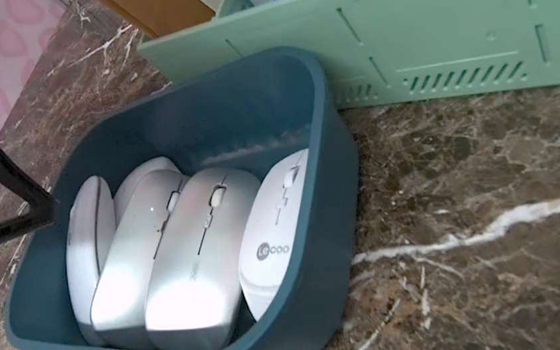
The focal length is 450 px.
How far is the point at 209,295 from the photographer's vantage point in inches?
9.72

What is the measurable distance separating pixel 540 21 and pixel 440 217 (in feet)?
0.31

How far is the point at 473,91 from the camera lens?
240 millimetres

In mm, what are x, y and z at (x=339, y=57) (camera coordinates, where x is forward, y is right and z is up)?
(252, 33, 62)

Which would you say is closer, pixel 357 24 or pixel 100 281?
pixel 357 24

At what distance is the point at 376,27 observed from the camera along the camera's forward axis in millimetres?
222

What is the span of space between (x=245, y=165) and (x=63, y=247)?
5.88 inches

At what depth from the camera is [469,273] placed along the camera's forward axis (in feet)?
0.67

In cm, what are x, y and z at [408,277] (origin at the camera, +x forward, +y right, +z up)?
(22.1, 6.2, -4.6)

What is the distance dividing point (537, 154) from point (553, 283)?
57mm

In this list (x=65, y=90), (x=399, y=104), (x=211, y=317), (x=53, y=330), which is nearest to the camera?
(x=211, y=317)

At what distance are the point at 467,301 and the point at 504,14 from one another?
0.12m

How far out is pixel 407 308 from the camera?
0.703ft

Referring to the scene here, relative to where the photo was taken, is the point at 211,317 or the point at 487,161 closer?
the point at 487,161

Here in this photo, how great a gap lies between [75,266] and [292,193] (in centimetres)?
16.8

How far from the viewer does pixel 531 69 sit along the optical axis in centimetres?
21.4

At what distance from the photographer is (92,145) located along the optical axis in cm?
36.0

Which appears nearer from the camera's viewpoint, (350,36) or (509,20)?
(509,20)

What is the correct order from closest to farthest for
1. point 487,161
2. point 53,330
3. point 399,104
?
point 487,161, point 399,104, point 53,330

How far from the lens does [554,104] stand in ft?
0.71

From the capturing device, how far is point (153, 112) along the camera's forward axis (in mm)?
328

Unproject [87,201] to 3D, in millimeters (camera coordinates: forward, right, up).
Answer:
(324, -140, -18)
